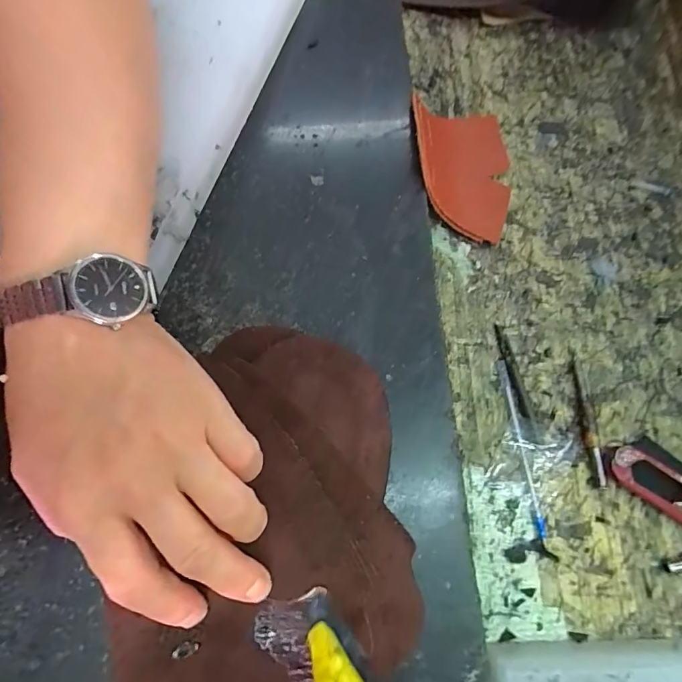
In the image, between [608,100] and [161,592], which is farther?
[608,100]

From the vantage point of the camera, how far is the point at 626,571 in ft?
0.75

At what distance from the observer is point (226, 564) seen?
0.545ft

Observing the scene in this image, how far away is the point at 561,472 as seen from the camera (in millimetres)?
241

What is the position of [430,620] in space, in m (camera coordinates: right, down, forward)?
(0.042, 0.130, 0.197)

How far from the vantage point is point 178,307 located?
237 millimetres

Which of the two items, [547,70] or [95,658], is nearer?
[95,658]

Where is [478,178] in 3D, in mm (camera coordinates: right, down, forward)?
(92, -109, 285)

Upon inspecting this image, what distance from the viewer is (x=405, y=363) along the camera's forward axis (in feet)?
0.75

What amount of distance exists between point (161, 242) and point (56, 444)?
11.4 cm

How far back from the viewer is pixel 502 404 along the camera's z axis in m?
0.25

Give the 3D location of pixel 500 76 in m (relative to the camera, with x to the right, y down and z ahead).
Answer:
(0.120, -0.199, 0.320)

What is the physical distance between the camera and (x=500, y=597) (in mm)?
226

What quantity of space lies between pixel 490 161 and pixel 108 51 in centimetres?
23.0

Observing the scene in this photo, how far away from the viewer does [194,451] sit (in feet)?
0.53

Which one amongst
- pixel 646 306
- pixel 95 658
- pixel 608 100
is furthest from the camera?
pixel 608 100

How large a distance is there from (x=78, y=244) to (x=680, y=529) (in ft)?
1.09

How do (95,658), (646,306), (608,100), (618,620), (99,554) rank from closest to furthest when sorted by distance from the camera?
1. (99,554)
2. (95,658)
3. (618,620)
4. (646,306)
5. (608,100)

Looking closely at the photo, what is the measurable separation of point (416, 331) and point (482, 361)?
0.06 metres

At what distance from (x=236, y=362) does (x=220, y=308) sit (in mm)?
36

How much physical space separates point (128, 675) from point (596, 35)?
0.49 metres

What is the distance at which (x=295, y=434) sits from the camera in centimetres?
20.7
